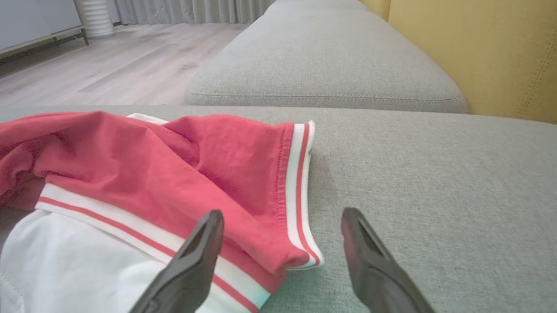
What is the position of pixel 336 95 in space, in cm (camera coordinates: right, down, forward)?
(10.3, -10.7, 53.7)

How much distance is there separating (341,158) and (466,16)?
584mm

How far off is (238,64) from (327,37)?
0.285 meters

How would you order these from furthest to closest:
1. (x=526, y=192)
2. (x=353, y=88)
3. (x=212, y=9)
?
(x=212, y=9) > (x=353, y=88) > (x=526, y=192)

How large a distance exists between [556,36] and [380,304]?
542 millimetres

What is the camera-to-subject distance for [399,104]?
20.69 inches

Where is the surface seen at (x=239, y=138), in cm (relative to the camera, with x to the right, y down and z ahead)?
(-2.6, -1.2, 20.1)

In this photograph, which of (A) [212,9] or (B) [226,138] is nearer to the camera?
(B) [226,138]

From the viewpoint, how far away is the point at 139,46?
2583 mm

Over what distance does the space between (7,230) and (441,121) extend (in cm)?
41.5

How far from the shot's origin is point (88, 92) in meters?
1.617

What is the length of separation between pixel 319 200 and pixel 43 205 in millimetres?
172

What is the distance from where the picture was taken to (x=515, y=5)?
0.482 m

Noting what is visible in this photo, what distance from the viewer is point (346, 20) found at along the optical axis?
104.4 cm

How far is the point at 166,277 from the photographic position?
2.87 inches

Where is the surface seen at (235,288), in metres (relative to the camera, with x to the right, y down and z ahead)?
(-0.021, 0.066, 0.139)

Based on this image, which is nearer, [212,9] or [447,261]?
[447,261]

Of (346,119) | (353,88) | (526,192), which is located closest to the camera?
(526,192)

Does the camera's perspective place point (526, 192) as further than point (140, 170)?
Yes

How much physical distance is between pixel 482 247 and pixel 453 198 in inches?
1.86

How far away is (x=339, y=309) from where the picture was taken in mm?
140

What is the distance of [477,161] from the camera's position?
0.840 feet

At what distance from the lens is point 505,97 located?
1.619 ft
